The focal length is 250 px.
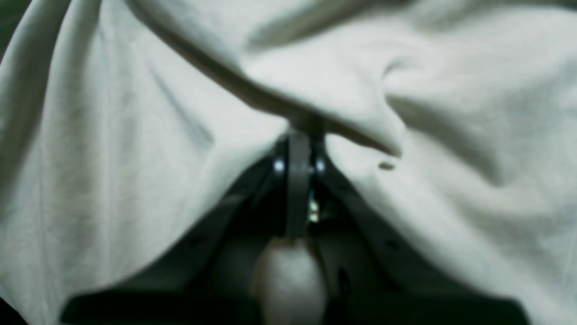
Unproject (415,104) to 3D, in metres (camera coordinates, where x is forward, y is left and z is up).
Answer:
(0.114, -0.057, 0.028)

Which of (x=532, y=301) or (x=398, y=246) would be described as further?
(x=532, y=301)

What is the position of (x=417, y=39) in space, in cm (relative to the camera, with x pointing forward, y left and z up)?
(11.4, -5.8, 5.9)

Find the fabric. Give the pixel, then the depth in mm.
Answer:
(289, 122), 124 mm

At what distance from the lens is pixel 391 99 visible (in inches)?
4.59

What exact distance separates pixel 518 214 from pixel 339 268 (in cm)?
9.3

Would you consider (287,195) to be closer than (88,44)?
Yes

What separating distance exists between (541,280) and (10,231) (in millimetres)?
292

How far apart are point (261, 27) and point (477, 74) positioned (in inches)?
4.02

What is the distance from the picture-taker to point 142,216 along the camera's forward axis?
124mm

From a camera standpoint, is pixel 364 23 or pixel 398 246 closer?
pixel 398 246

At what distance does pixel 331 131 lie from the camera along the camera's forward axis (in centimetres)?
12.0

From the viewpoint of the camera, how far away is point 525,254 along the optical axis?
0.113 m

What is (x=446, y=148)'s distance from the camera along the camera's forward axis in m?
0.117

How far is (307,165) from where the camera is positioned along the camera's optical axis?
98 mm

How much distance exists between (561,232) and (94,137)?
0.238 meters

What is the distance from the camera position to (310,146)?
10.5 centimetres

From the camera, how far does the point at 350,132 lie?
0.119 meters
